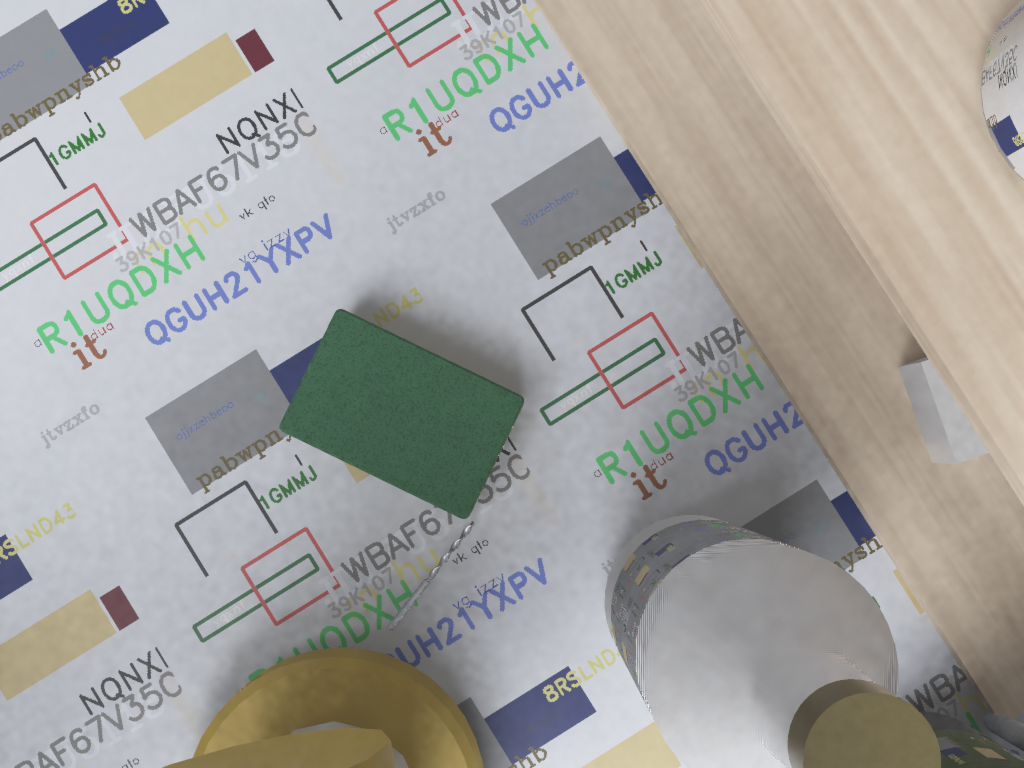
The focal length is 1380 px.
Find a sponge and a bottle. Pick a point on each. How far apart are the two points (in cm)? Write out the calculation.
Sponge: pixel (402, 413), depth: about 57.1 cm
Bottle: pixel (759, 653), depth: about 36.8 cm
Difference in the image plane: about 12.6 cm
Depth difference = 57.1 - 36.8 = 20.3 cm
Straight-line distance = sqrt(difference in the image plane^2 + depth difference^2) = sqrt(12.6^2 + 20.3^2) = 23.9 cm
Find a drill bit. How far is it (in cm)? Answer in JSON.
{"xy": [427, 582], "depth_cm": 59.7}
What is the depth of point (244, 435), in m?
0.603
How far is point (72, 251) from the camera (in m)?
0.607
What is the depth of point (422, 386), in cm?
57.1
